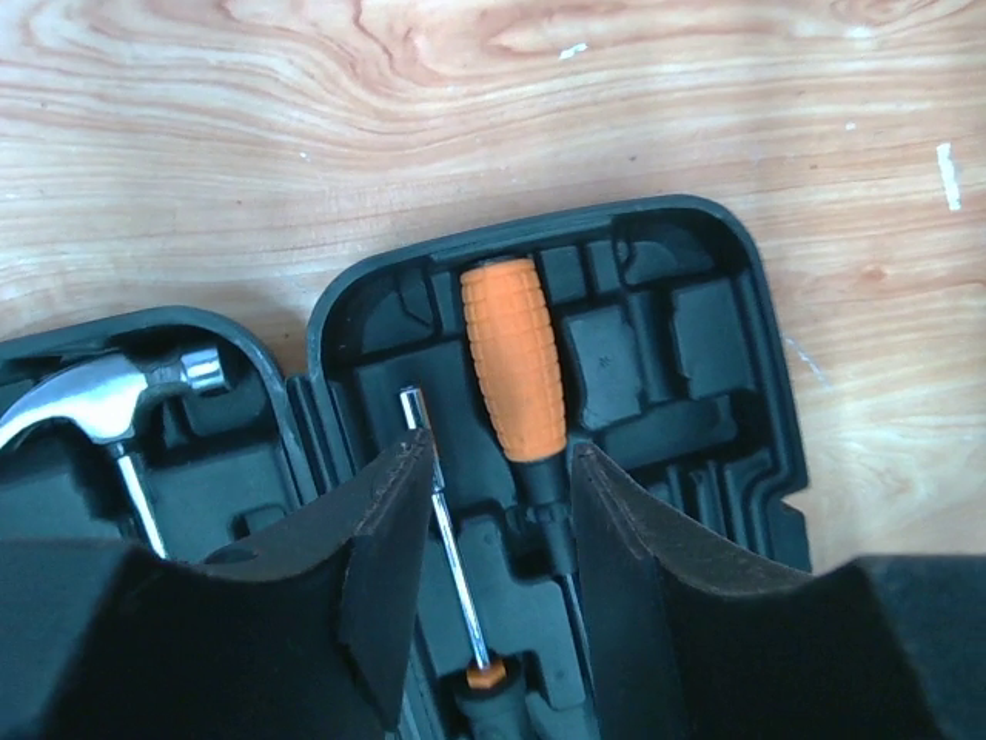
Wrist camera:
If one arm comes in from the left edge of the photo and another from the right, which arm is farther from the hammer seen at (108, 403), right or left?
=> right
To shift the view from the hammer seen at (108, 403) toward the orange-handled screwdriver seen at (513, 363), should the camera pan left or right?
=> right
